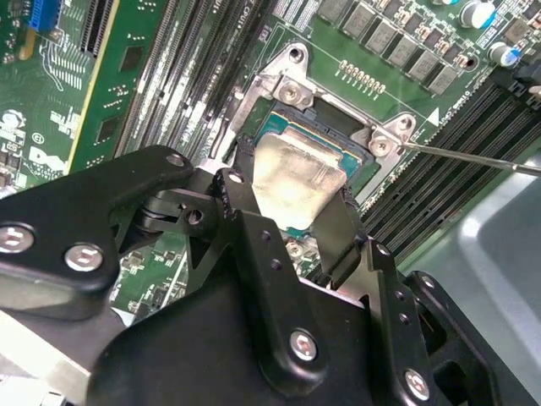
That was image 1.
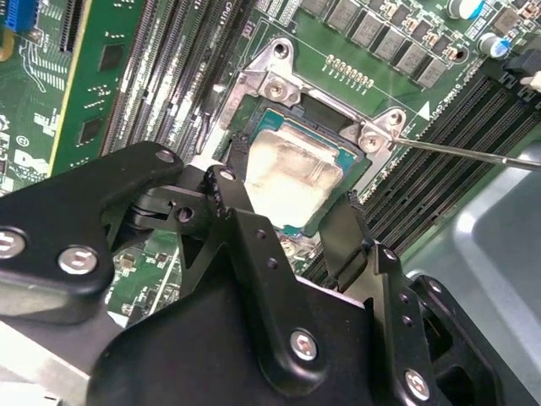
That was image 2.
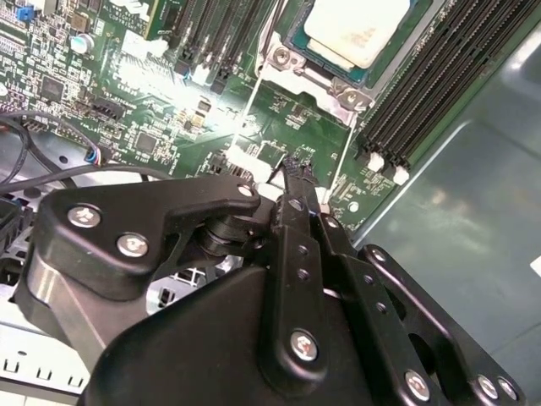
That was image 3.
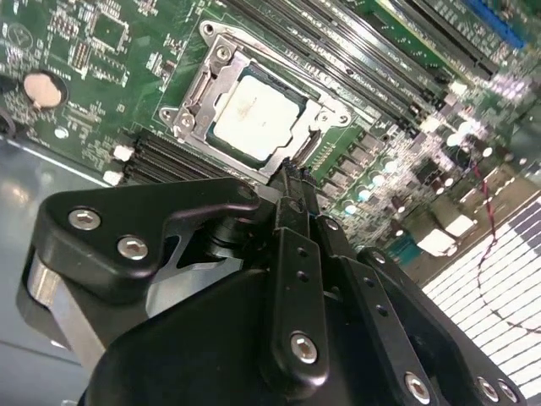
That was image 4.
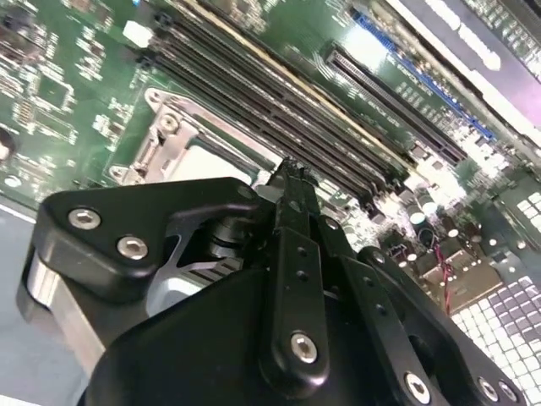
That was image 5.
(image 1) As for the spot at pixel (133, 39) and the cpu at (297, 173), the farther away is the cpu at (297, 173).
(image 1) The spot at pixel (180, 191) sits 10.0 centimetres from the camera.
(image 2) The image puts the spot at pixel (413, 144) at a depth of 14.4 centimetres.
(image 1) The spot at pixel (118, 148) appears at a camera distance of 14.9 centimetres.
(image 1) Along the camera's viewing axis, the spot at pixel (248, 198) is 10.5 centimetres out.
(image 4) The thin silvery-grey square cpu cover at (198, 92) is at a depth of 19.2 centimetres.
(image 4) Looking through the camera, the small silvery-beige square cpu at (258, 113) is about 19.8 centimetres away.
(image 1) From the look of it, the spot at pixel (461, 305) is 15.7 centimetres from the camera.
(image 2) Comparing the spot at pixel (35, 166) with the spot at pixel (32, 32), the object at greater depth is the spot at pixel (35, 166).
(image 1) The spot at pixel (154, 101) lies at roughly 13.8 centimetres from the camera.
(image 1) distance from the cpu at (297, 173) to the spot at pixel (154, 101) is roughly 6.7 centimetres
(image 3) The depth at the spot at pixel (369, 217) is 24.8 centimetres.
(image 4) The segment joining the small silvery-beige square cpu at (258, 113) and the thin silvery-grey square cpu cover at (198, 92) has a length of 3.6 centimetres.
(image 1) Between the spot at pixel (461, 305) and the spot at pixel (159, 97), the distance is 16.5 centimetres.
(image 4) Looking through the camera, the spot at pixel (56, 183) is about 22.0 centimetres away.
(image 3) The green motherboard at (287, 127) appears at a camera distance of 20.8 centimetres.
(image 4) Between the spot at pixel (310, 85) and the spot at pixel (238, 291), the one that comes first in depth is the spot at pixel (238, 291).
